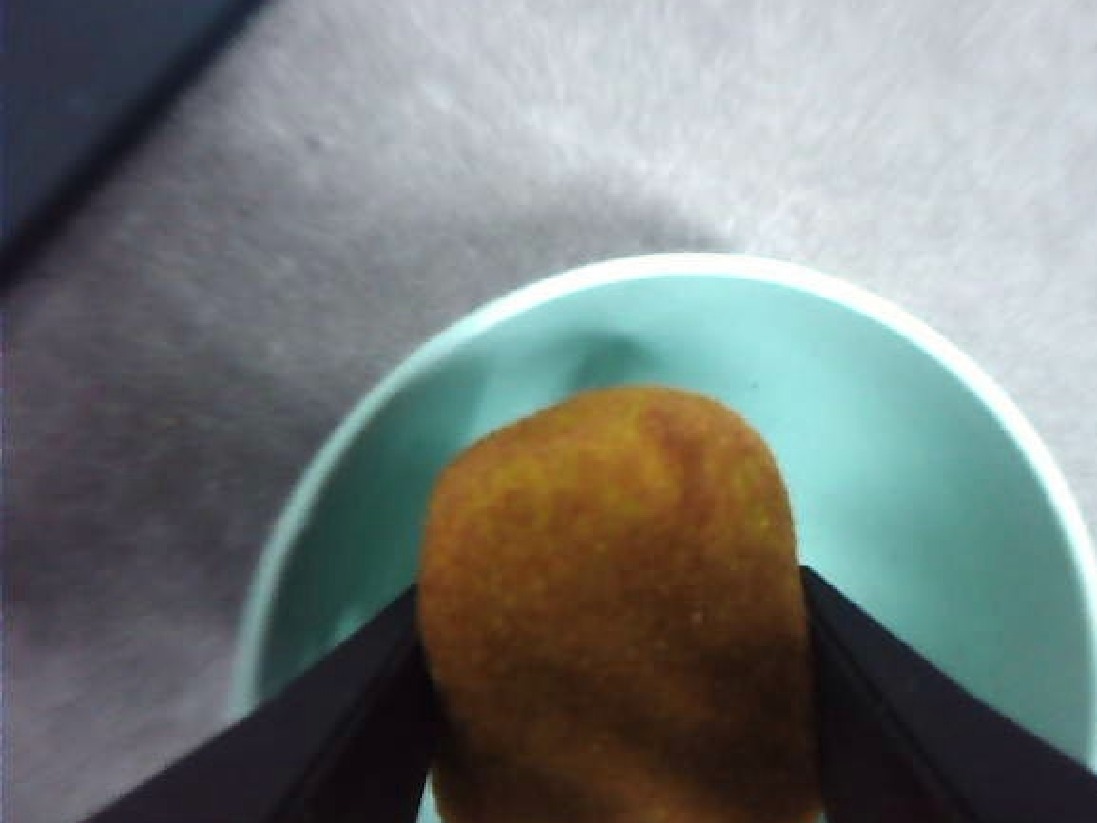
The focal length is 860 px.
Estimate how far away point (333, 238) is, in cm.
17.3
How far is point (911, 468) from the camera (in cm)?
14.9
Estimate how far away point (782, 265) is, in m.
0.187
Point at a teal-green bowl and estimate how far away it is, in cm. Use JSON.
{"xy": [936, 510], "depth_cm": 14.8}
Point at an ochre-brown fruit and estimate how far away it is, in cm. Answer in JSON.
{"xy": [611, 595], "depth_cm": 9.1}
